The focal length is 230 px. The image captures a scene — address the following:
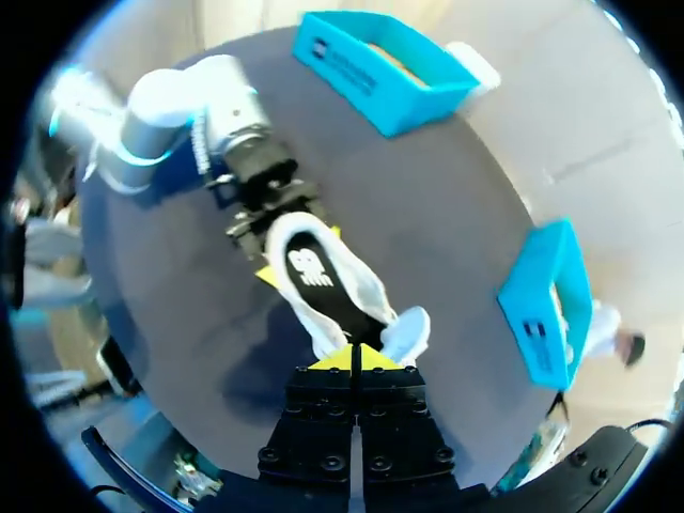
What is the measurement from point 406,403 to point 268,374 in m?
0.27

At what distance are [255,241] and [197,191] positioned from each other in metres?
0.16

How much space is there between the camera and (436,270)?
0.39 metres

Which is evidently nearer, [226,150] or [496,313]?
[226,150]

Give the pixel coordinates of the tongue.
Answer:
[405,335]

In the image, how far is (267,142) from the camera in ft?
0.69

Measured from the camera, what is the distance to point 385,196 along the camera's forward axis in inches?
14.90

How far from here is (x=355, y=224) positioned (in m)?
0.35

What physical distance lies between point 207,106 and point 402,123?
1.110 ft

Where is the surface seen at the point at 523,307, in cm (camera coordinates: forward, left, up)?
(37.2, -34.7, -9.3)

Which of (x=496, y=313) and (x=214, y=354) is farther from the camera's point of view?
(x=496, y=313)

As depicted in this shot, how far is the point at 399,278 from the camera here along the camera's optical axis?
0.36 metres

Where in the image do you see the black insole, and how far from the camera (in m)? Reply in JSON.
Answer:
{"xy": [311, 268], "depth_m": 0.278}

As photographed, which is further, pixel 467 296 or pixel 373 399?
pixel 467 296

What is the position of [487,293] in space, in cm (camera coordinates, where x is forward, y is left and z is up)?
(42.2, -27.9, -6.6)

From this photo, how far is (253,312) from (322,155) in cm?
27.6

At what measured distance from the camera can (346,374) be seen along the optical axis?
82 mm

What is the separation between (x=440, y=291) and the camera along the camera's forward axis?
0.38 metres

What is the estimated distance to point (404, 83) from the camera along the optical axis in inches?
10.95
